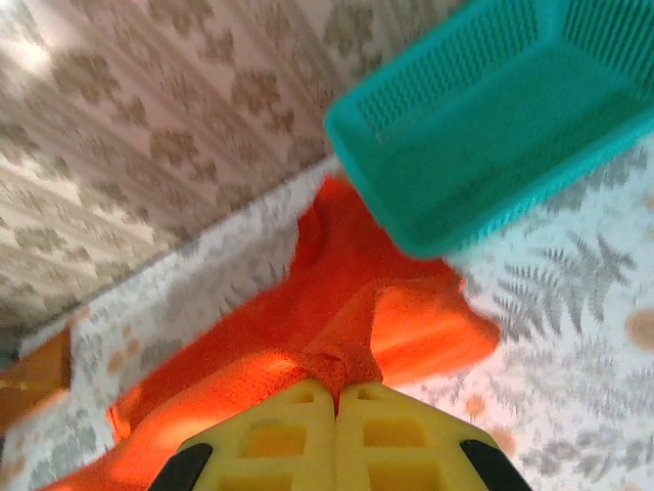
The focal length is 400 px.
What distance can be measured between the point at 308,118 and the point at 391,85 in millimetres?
129

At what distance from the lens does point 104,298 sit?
74.6 cm

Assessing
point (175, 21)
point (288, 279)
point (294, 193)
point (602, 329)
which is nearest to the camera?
point (602, 329)

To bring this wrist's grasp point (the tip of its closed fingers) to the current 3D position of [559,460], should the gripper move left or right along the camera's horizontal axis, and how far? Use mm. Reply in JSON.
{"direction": "right", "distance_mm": 205}

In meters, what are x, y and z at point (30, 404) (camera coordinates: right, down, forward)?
(-0.530, 0.281, 0.697)

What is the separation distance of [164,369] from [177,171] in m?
0.290

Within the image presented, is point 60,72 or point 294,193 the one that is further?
point 294,193

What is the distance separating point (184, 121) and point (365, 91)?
9.46 inches

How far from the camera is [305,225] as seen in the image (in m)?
0.586

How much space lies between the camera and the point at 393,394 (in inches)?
3.14

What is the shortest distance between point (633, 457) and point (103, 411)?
69.1 cm

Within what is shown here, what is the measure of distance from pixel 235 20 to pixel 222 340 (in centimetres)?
40.2

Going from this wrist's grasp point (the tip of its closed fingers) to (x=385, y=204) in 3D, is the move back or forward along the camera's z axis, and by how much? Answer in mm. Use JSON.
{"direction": "forward", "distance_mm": 336}

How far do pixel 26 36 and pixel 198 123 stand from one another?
7.61 inches

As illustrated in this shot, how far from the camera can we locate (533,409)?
1.241ft

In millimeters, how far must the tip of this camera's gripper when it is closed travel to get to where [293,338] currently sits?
422

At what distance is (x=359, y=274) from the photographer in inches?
19.84

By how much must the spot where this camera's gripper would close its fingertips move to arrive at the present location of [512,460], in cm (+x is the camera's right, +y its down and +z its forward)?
(17.0, 16.6, 27.7)

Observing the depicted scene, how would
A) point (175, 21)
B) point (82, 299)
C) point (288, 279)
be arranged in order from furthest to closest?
1. point (82, 299)
2. point (288, 279)
3. point (175, 21)

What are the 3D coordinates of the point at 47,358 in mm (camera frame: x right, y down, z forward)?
(-521, 209, 727)

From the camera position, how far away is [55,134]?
0.493 meters

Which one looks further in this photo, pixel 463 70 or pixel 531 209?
pixel 463 70

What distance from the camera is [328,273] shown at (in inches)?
20.82

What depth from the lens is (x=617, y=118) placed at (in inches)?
17.50

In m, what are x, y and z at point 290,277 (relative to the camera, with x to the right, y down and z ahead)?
(-0.055, 0.045, 0.559)

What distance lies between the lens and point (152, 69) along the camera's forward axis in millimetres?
459

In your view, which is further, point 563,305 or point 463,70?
point 463,70
